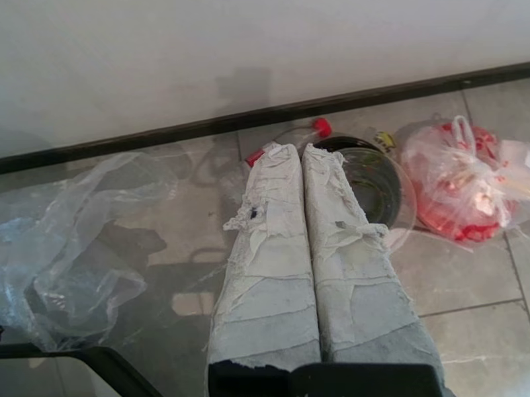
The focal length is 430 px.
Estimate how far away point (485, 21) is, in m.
0.576
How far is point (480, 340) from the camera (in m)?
0.651
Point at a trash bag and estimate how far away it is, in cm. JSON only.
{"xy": [480, 175], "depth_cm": 60.8}
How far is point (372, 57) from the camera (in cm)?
62.4
